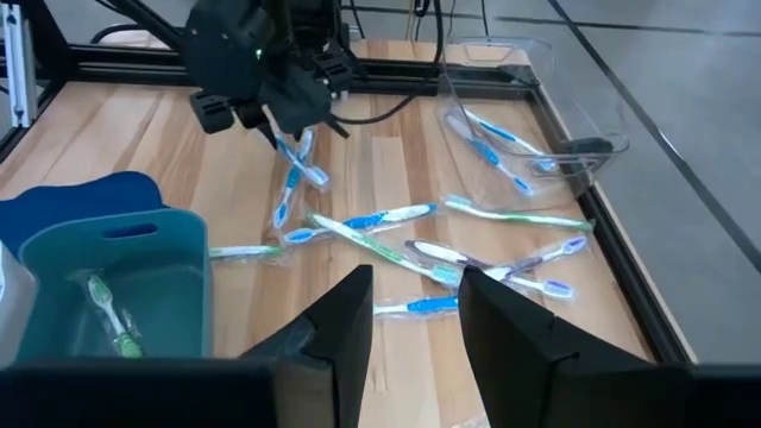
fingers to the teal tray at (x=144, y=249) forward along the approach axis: 237 millimeters
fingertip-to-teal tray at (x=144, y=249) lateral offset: left 238 millimeters
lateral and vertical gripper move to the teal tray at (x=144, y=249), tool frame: left 238 millimeters, down 105 millimeters
